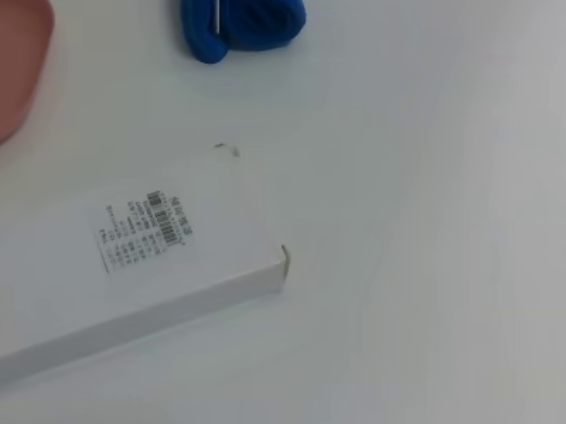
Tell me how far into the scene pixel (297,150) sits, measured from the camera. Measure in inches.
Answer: around 18 inches
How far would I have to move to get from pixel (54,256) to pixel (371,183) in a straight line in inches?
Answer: around 7 inches
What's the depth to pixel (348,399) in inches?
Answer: around 15 inches
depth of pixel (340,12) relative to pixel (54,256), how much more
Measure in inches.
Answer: around 6 inches
